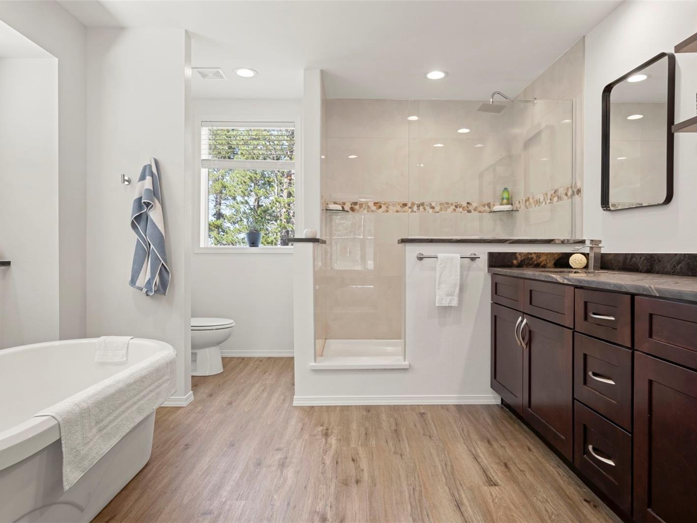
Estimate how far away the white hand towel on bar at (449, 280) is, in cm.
259.2
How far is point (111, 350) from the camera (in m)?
2.16
